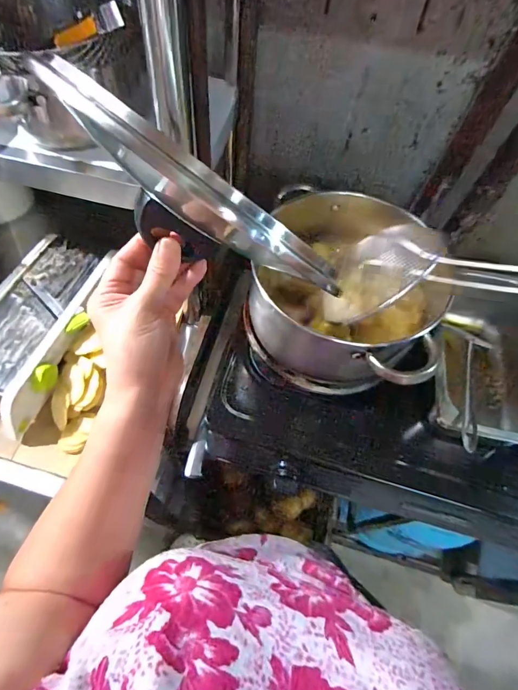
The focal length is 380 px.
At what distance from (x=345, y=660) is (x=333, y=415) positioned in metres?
0.636

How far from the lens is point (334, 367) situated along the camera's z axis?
1.756ft

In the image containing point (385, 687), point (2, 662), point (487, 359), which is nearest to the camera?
point (2, 662)

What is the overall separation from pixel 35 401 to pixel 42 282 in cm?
20.5

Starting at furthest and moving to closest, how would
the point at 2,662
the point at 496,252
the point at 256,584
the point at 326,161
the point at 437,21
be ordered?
the point at 496,252 > the point at 326,161 > the point at 437,21 > the point at 256,584 > the point at 2,662

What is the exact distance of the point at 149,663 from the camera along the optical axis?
0.197 metres

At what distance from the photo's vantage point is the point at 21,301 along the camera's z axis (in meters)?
0.594

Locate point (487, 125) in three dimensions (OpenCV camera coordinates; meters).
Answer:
(0.351, -0.342, 0.618)

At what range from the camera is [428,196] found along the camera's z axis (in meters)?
0.726

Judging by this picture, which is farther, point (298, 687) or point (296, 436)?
point (296, 436)

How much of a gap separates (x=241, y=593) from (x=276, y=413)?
0.579 metres

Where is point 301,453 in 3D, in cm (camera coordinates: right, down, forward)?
(8.8, 23.7, 85.5)

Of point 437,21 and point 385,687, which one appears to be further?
point 437,21

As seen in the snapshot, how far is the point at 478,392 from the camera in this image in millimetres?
630

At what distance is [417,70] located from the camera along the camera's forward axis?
567 mm

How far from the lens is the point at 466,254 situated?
807 mm

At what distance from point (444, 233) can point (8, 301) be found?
80.4 cm

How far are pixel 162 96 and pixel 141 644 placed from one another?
423mm

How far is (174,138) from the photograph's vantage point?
387 mm

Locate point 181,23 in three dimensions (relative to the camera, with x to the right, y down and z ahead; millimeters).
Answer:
(-65, -266, 309)

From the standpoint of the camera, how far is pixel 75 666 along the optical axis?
0.638 ft

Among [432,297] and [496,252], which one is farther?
[496,252]

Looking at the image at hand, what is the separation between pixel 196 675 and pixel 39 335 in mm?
520
